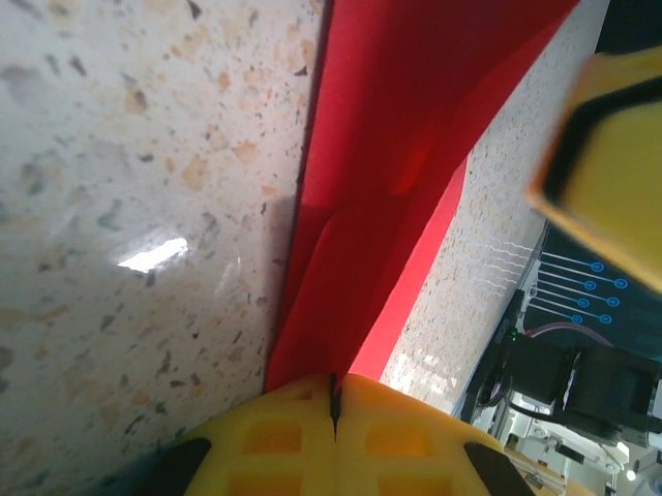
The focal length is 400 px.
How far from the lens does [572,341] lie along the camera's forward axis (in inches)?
26.94

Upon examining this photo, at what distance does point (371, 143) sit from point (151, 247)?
0.050m

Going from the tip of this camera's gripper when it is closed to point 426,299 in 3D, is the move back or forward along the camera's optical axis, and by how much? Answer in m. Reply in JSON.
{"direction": "forward", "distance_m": 0.071}

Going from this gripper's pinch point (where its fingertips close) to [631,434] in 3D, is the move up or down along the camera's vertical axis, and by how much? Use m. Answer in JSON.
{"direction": "down", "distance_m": 0.132}

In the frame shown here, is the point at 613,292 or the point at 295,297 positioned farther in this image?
the point at 613,292

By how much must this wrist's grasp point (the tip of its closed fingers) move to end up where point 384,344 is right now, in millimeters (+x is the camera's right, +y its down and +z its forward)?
(16, -3, 37)

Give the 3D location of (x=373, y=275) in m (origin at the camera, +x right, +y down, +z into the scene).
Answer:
(0.010, 0.006, 0.091)

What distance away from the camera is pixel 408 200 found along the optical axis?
9.6cm

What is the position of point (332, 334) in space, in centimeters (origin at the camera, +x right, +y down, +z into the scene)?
(0.0, 1.9, 8.8)

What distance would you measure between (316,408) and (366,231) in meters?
0.037

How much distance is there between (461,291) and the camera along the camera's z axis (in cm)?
22.0

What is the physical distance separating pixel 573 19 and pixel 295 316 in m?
0.316

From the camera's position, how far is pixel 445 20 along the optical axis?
89 millimetres

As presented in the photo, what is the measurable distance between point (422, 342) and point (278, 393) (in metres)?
0.113

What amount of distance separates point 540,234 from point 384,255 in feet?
1.806

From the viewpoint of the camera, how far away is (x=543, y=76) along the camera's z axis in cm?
24.3

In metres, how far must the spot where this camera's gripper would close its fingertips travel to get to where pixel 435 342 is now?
0.122

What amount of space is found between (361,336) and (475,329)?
9.56 inches

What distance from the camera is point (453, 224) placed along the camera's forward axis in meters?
0.165

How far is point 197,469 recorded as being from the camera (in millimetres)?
55

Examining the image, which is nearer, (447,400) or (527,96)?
(527,96)

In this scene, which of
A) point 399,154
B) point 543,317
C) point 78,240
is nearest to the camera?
point 78,240

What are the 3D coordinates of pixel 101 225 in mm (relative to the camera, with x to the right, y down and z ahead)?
(-25, -2, 44)

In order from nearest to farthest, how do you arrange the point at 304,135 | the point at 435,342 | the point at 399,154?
the point at 304,135 < the point at 399,154 < the point at 435,342

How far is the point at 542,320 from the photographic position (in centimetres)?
70.8

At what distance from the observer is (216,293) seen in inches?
2.43

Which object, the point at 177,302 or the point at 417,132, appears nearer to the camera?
the point at 177,302
